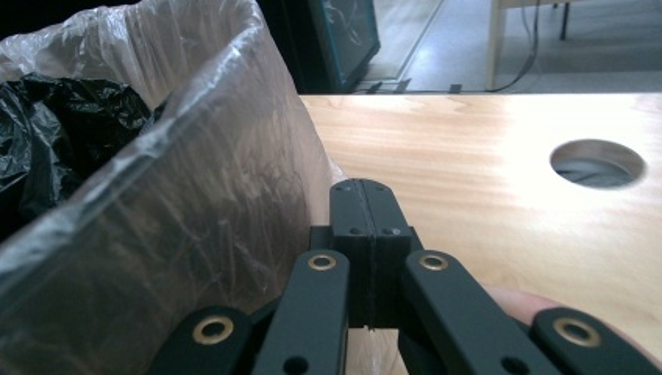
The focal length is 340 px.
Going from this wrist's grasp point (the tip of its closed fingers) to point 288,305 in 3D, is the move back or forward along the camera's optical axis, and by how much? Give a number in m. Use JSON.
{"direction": "back", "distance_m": 0.054}

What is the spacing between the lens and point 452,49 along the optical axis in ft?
5.670

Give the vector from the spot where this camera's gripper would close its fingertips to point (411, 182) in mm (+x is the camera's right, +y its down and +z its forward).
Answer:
(50, -10, 136)

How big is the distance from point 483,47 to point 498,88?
0.409 m

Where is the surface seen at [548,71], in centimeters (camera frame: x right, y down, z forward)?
(90.4, -48.0, 139.4)

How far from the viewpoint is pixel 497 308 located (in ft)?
0.186

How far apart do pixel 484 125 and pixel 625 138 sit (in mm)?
89

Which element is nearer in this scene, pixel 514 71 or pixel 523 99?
pixel 523 99

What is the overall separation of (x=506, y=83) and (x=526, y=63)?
0.586 ft

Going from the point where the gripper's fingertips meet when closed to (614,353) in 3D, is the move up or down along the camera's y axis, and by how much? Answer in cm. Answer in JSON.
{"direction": "down", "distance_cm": 1.8}

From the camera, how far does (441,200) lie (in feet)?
0.750

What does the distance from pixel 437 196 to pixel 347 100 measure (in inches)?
6.59

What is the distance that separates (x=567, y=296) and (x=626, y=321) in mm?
23

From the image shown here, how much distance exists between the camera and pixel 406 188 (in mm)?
245

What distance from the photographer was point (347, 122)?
0.327 metres

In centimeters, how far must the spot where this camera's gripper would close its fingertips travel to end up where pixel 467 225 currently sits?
12.5

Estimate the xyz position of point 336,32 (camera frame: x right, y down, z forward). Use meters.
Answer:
(0.027, -0.665, 1.452)

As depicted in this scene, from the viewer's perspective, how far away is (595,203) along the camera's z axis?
0.198 m

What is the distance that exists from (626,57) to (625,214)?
1.620m

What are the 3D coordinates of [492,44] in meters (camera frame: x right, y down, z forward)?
(0.636, -0.558, 1.321)

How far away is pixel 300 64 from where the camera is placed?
1.351 m

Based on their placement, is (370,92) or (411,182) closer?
(411,182)

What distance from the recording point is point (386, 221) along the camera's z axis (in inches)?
3.42

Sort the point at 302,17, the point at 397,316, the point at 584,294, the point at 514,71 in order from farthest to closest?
the point at 514,71, the point at 302,17, the point at 584,294, the point at 397,316

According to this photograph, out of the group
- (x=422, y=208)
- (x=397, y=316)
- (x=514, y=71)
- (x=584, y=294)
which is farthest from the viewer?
(x=514, y=71)

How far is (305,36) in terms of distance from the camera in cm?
128.1
